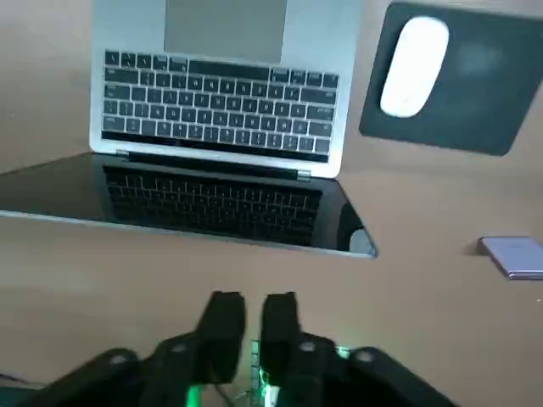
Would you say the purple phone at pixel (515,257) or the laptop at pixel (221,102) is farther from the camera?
the purple phone

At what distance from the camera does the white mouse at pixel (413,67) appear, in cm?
approx. 39.9 cm

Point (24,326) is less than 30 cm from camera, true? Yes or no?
no

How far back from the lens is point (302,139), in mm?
approx. 393 mm

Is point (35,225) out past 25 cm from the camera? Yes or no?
yes

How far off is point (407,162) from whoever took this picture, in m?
approx. 0.474 m

